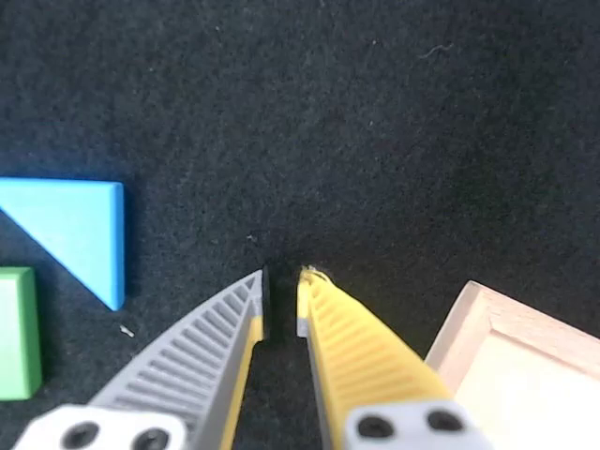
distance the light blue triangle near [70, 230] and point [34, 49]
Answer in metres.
0.048

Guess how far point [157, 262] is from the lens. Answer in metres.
0.122

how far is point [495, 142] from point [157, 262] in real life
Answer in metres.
0.104

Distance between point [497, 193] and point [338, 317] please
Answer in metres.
0.065

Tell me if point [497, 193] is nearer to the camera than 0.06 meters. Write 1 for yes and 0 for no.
0

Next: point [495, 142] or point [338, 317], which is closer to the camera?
point [338, 317]

